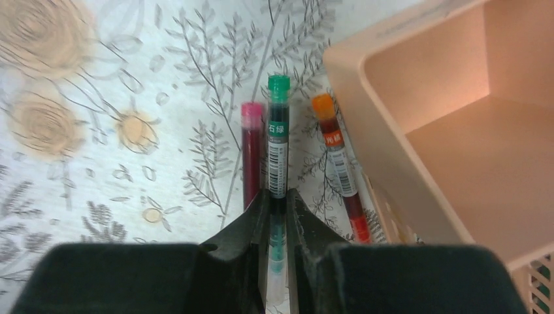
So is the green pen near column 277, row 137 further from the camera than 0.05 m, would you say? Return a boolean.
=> true
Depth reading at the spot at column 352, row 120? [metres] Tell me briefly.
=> Close to 0.129 m.
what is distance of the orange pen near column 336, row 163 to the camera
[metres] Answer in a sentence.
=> That's 0.149 m.
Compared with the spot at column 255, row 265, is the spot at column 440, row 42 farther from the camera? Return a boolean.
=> true
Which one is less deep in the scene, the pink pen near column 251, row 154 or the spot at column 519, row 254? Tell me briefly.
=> The spot at column 519, row 254.
